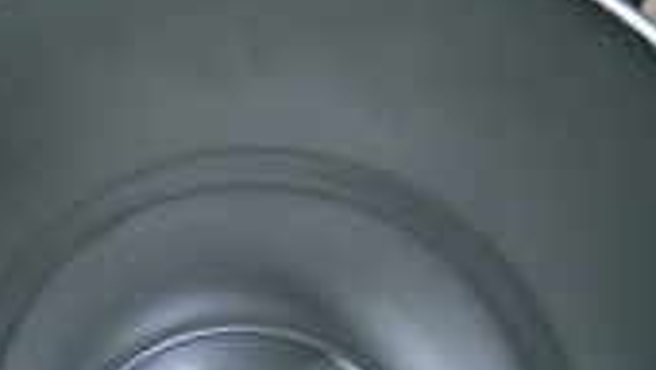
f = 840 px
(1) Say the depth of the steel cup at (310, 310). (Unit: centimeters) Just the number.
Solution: 11.6
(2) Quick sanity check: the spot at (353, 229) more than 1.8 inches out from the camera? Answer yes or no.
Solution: yes
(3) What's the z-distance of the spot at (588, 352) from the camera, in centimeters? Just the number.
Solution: 8.8
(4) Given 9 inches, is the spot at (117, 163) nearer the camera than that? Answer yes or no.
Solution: yes
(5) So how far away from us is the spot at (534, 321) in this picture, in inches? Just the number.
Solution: 3.7
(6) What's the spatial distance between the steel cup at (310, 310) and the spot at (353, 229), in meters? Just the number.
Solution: 0.018
